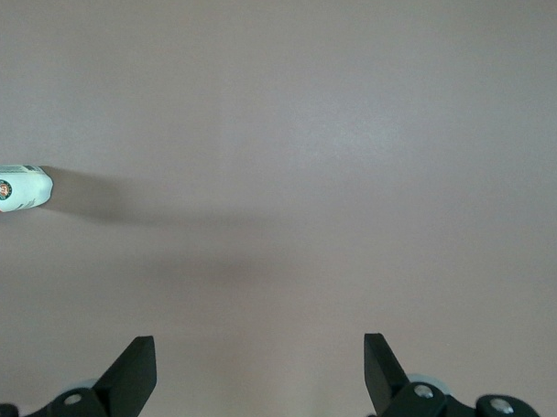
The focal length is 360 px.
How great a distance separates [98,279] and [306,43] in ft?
1.810

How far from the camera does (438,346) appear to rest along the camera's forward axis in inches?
25.47

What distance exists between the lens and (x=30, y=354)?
66.4 cm

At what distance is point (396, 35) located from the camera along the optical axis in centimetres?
58.0

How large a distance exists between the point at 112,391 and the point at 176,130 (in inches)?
21.40

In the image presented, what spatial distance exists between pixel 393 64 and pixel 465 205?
273mm

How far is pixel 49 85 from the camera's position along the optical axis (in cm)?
60.2

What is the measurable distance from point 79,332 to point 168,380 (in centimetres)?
18.8

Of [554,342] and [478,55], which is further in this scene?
[554,342]

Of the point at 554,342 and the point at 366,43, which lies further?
the point at 554,342

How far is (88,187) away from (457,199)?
64.7 centimetres

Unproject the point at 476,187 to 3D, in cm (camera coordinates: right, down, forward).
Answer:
(34.5, -3.7, 60.9)

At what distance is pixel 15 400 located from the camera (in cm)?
67.8

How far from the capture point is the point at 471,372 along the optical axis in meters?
0.652

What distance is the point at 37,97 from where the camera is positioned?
0.605 metres

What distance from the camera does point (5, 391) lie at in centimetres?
67.5

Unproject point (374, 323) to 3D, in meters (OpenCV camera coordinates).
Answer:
(0.176, 0.211, 0.644)

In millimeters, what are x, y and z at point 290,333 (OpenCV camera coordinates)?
(23, 231, 650)

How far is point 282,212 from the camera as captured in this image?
24.48 inches

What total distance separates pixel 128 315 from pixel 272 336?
0.268 m
